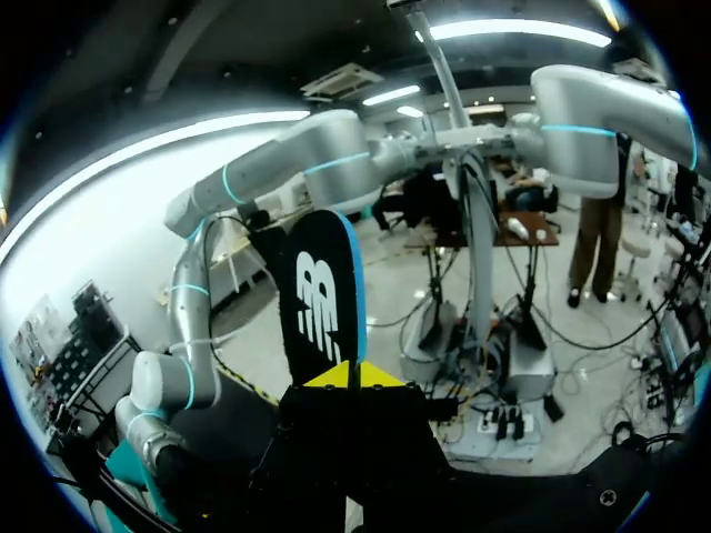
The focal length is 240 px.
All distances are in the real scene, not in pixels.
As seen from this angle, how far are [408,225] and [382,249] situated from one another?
63.6 centimetres

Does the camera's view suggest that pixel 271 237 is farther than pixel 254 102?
No

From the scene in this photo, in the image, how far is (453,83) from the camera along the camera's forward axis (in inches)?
20.00

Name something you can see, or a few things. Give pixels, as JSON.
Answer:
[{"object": "insole", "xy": [323, 301]}]

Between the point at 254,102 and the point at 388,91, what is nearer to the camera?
the point at 254,102

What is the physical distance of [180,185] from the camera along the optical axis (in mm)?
2270

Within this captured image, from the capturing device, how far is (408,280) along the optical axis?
229.2 cm

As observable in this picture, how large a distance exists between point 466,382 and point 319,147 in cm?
117.7

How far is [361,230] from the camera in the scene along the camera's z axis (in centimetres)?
406.0

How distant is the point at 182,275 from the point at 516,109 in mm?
7294

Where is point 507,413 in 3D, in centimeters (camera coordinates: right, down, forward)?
(68.0, 63.7, 75.5)

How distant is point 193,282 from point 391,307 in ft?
5.710

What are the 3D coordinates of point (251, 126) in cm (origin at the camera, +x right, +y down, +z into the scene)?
(-175.5, -245.3, 308.4)

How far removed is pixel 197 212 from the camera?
42.1cm

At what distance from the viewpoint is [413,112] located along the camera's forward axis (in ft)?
16.610

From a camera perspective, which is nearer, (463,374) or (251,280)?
(463,374)

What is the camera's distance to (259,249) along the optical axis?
184.0cm

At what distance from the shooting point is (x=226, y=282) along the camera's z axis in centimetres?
294.5
